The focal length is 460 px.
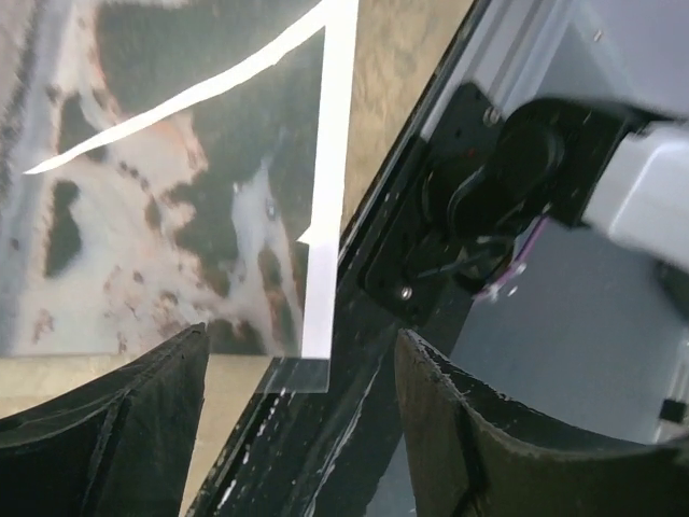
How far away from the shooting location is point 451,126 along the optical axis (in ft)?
1.221

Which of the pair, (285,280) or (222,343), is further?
(285,280)

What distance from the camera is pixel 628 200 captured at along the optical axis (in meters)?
0.233

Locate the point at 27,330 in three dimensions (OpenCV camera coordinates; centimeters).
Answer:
(-15.4, 3.5, 21.6)

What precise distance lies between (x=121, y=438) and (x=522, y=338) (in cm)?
41.3

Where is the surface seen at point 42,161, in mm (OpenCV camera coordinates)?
(-146, -47, 217)

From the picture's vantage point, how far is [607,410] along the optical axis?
52.8cm

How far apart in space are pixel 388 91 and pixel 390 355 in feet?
0.640

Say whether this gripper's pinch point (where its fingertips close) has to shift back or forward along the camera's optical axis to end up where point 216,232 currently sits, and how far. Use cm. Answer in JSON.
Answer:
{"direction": "forward", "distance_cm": 11.9}

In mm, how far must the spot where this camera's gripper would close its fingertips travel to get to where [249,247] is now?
142

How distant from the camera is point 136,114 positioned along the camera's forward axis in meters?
0.240

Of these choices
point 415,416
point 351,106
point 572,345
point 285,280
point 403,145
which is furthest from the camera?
point 572,345

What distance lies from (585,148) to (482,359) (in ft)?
0.714

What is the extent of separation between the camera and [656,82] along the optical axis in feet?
1.722

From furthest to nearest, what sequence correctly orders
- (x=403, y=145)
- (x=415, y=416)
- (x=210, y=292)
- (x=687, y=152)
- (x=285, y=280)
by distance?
1. (x=403, y=145)
2. (x=285, y=280)
3. (x=210, y=292)
4. (x=687, y=152)
5. (x=415, y=416)

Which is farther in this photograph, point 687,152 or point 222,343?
point 222,343

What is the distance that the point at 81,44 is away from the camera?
0.737 ft

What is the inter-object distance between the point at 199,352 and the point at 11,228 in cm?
14.5

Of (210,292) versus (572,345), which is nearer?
(210,292)

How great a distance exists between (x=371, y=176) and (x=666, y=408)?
53.4cm

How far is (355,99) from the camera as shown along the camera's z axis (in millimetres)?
324

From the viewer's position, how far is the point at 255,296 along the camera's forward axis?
28.2cm

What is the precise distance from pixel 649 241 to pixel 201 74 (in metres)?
0.251

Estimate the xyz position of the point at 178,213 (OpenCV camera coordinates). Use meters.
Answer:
(-0.093, -0.025, 0.254)

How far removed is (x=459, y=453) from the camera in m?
0.082

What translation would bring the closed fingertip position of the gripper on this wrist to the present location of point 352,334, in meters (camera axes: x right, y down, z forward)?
(0.019, 0.028, 0.180)

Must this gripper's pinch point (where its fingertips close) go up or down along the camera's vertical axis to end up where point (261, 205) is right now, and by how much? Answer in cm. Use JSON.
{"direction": "up", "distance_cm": 5.8}
